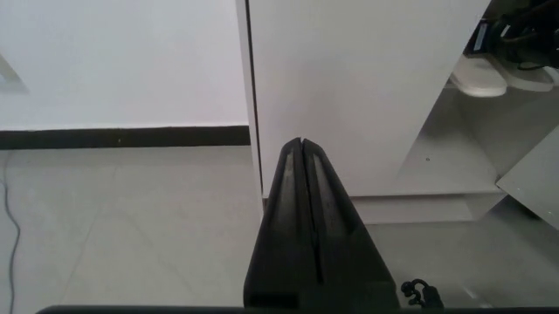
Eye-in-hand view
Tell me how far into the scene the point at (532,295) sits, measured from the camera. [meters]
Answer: 0.629
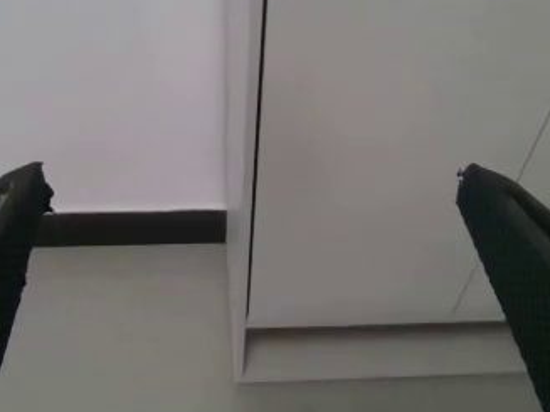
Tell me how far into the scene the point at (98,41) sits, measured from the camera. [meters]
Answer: 0.717
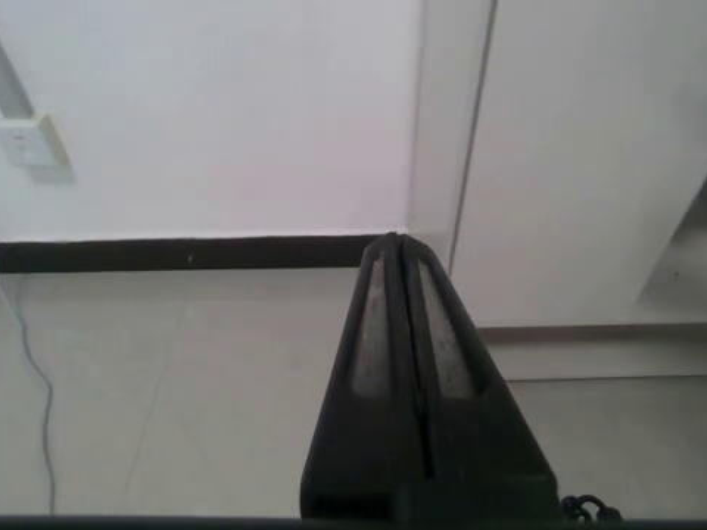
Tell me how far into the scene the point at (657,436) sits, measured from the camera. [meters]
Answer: 0.735
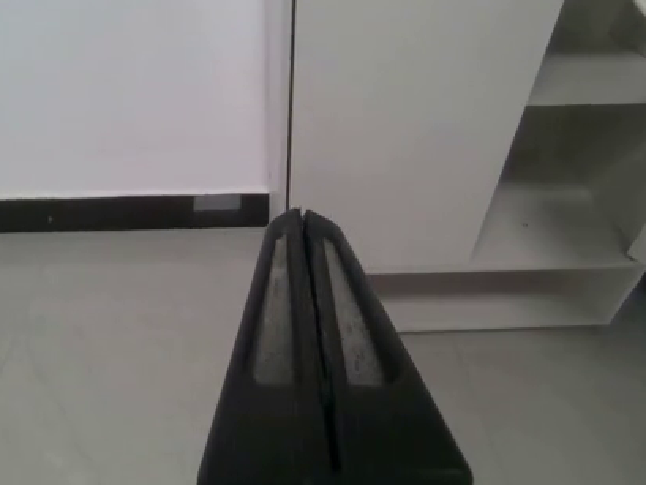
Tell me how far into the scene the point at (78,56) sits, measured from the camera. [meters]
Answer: 0.771
